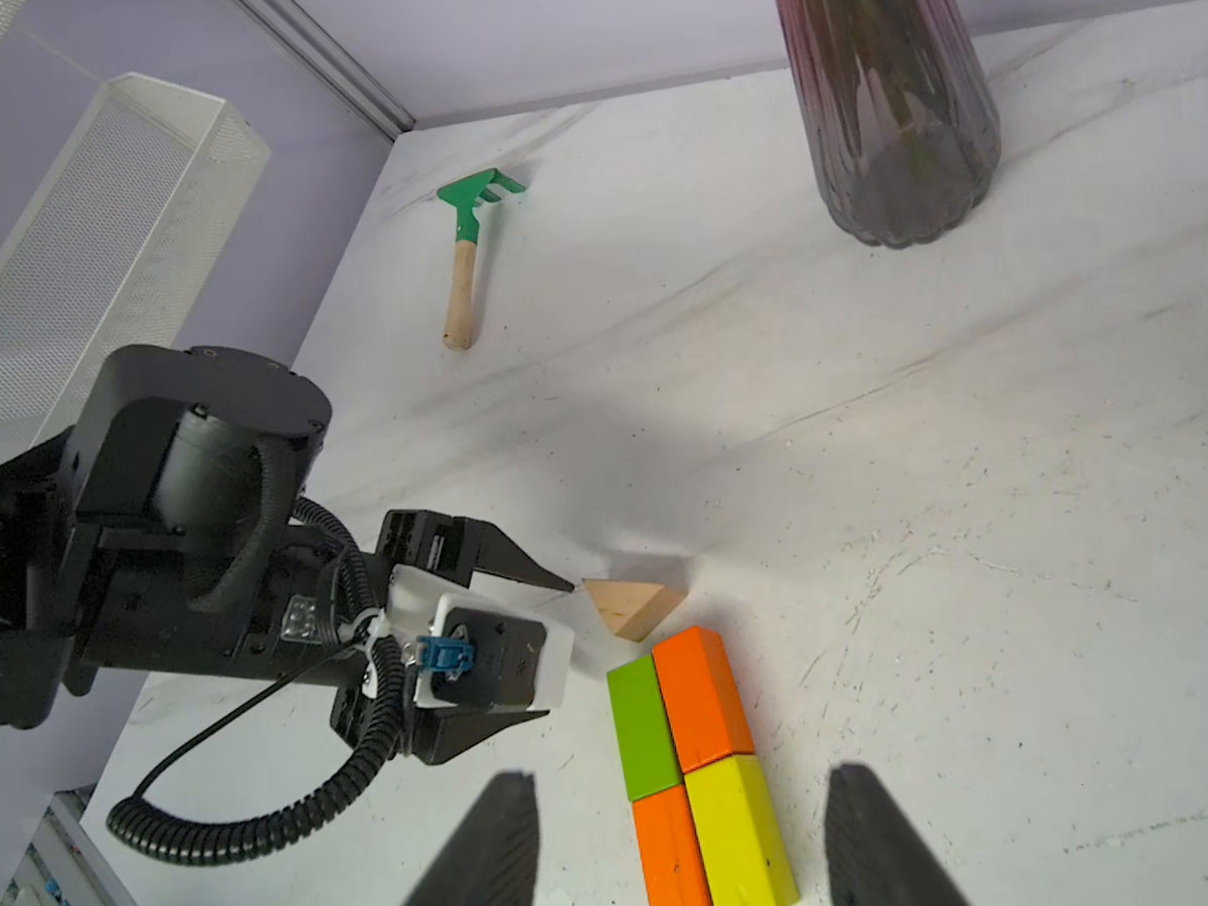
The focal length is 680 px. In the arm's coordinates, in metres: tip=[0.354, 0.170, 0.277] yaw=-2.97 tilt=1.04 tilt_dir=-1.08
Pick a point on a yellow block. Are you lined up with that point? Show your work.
Yellow block: at (748, 871)
Where the gripper would land, going straight down: (955, 814)
Error right in the image ≈ -0.086 m
Error up in the image ≈ -0.022 m
Image right, in the arm's axes = (cos(yaw), sin(yaw)) = (cos(-2.97), sin(-2.97)) = (-0.985, -0.171)
Image up, in the arm's axes = (-sin(yaw), cos(yaw)) = (0.171, -0.985)
Move = error right × image right + error up × image up = -0.086 × (-0.985, -0.171) + (-0.022) × (0.171, -0.985) = (0.081, 0.036) m
Goal = tip + move = (0.354, 0.170) + (0.081, 0.036) = (0.435, 0.206) m
Distance to move = √(0.081² + 0.036²) = 0.089 m
Lined up (within 0.02 m)? 0.089 ≥ 0.02, so no
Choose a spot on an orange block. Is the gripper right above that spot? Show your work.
Orange block: at (695, 670)
Where the gripper would land, going straight down: (955, 814)
Error right in the image ≈ -0.110 m
Error up in the image ≈ 0.060 m
Image right, in the arm's axes = (cos(yaw), sin(yaw)) = (cos(-2.97), sin(-2.97)) = (-0.985, -0.171)
Image up, in the arm's axes = (-sin(yaw), cos(yaw)) = (0.171, -0.985)
Move = error right × image right + error up × image up = -0.110 × (-0.985, -0.171) + 0.060 × (0.171, -0.985) = (0.119, -0.040) m
Goal = tip + move = (0.354, 0.170) + (0.119, -0.040) = (0.473, 0.130) m
Distance to move = √(0.119² + (-0.040)²) = 0.126 m
Lined up (within 0.02 m)? 0.126 ≥ 0.02, so no
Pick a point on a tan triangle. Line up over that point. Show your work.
Tan triangle: at (635, 606)
Where the gripper would land, going straight down: (955, 814)
Error right in the image ≈ -0.147 m
Error up in the image ≈ 0.093 m
Image right, in the arm's axes = (cos(yaw), sin(yaw)) = (cos(-2.97), sin(-2.97)) = (-0.985, -0.171)
Image up, in the arm's axes = (-sin(yaw), cos(yaw)) = (0.171, -0.985)
Move = error right × image right + error up × image up = -0.147 × (-0.985, -0.171) + 0.093 × (0.171, -0.985) = (0.161, -0.066) m
Goal = tip + move = (0.354, 0.170) + (0.161, -0.066) = (0.515, 0.104) m
Distance to move = √(0.161² + (-0.066)²) = 0.174 m
Lined up before moving (within 0.02 m)? 0.174 ≥ 0.02, so no
